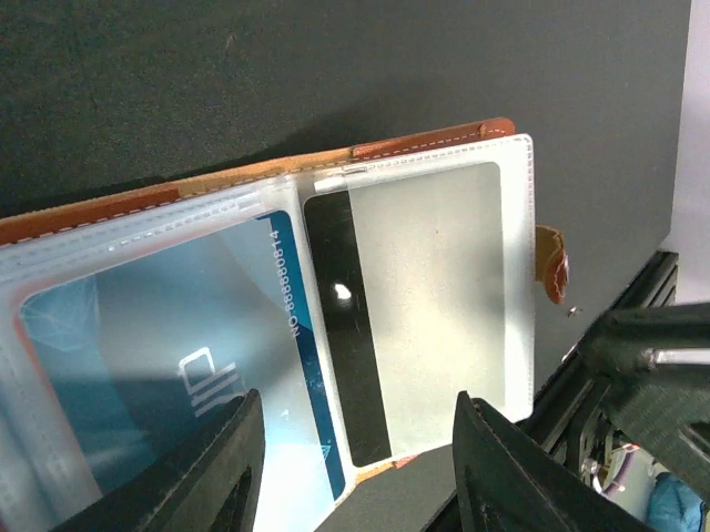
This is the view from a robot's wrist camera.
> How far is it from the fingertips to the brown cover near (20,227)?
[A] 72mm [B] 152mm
A
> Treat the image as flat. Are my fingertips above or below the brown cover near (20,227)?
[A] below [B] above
A
